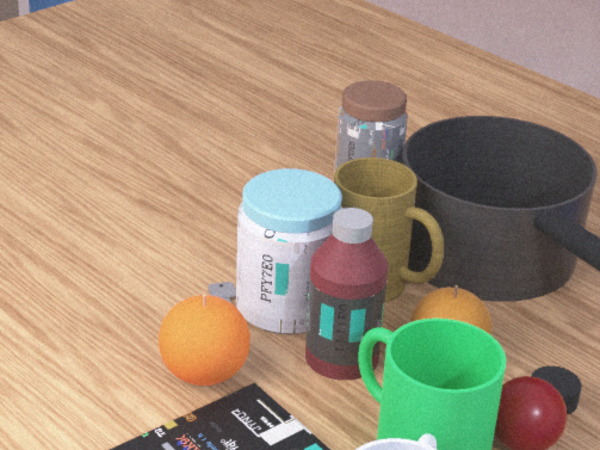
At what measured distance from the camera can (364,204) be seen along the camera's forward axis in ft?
3.38

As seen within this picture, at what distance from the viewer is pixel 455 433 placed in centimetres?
85.8

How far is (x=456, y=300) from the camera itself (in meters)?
0.99

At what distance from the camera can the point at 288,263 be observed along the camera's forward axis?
99.5 centimetres

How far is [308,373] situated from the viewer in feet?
3.28

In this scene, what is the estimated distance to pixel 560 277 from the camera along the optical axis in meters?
1.11

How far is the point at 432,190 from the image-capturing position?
3.494 feet

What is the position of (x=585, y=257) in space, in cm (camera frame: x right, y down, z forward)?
(22.3, 2.5, 98.5)

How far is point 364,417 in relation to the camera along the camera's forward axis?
3.142 ft

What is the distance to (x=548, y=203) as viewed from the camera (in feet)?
3.92
